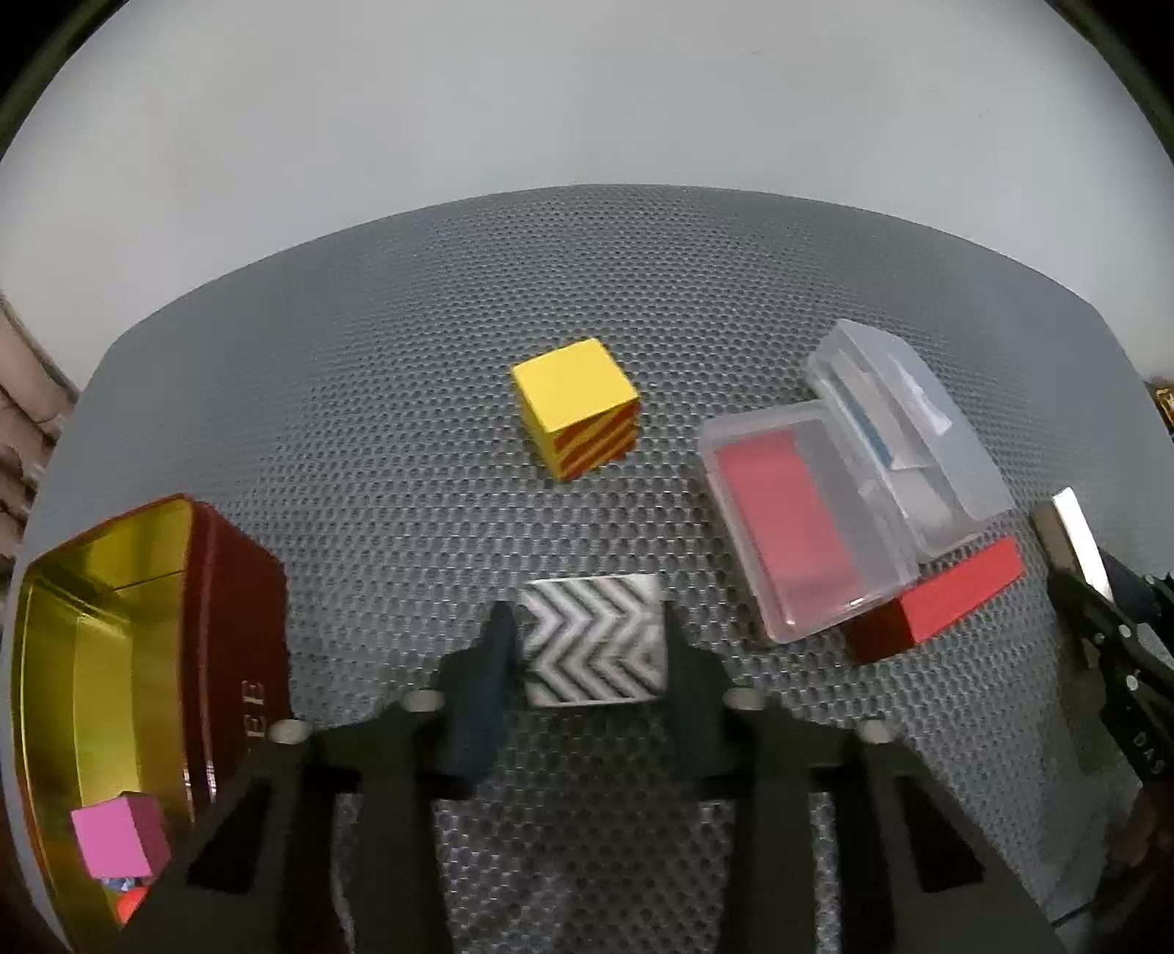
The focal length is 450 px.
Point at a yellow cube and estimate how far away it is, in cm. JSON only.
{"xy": [577, 419], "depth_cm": 12.7}
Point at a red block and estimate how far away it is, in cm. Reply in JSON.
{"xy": [947, 599], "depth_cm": 9.2}
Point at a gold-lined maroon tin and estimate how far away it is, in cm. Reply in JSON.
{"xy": [228, 588], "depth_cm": 10.7}
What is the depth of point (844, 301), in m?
0.192
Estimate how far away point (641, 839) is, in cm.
9.7
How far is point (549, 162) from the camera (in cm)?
24.8
